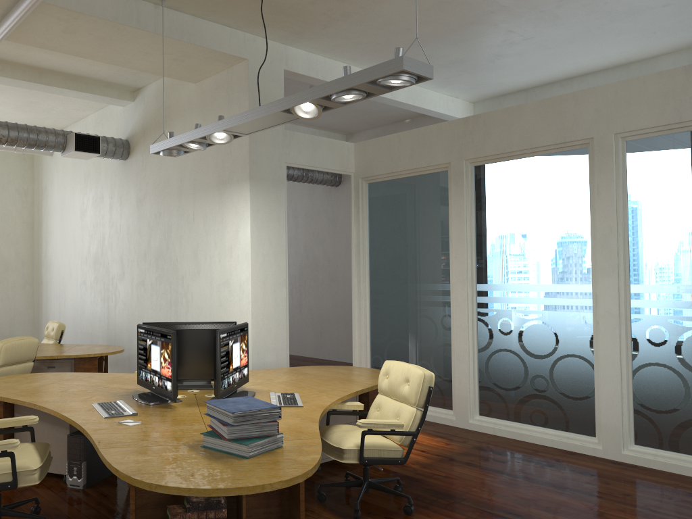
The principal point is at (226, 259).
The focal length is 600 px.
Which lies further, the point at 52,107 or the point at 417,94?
the point at 52,107

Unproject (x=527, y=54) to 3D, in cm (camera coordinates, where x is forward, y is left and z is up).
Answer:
(752, -378, 257)

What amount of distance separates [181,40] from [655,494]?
18.9 ft

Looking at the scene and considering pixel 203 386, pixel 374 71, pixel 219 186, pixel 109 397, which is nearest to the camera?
pixel 374 71

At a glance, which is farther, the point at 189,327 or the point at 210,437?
the point at 189,327

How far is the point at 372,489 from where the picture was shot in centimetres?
470

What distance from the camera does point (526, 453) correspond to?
222 inches

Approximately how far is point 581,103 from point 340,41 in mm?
2685

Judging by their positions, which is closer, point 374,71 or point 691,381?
point 374,71

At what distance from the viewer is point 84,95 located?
28.1ft

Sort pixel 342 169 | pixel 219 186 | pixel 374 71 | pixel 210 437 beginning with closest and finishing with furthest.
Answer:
pixel 210 437 < pixel 374 71 < pixel 219 186 < pixel 342 169

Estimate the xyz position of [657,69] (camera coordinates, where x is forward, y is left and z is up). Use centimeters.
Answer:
(763, -549, 242)

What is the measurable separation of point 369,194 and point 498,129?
1.84 m

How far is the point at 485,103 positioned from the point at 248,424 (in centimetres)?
815

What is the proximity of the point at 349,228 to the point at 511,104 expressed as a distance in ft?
12.0

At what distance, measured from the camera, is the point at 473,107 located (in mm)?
9627

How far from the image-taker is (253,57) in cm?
683

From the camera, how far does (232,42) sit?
6.65 m

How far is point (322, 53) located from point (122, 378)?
462cm

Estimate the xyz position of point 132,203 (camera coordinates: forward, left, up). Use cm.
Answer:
(891, 140, 83)

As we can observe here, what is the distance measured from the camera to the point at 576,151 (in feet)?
18.8

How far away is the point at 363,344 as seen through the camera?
25.3ft

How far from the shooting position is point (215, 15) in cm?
634
